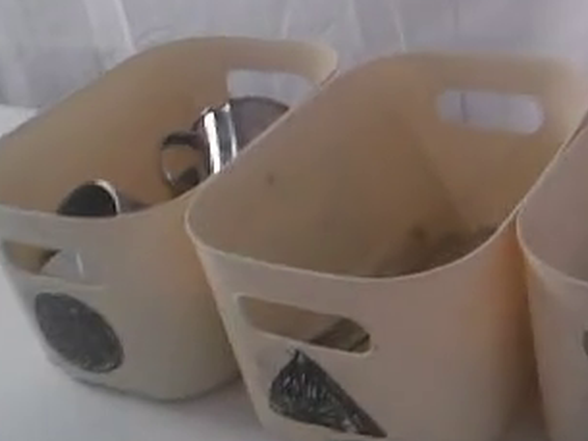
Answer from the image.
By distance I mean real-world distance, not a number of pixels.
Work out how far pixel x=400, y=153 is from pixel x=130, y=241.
220 millimeters

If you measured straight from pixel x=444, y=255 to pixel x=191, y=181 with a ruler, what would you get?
201 millimeters

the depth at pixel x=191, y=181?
736 millimeters

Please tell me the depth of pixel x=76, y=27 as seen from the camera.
1050 millimeters

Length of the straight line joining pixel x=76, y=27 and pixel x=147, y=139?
356 millimeters

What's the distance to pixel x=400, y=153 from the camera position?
670 millimeters

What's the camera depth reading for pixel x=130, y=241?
537 millimeters

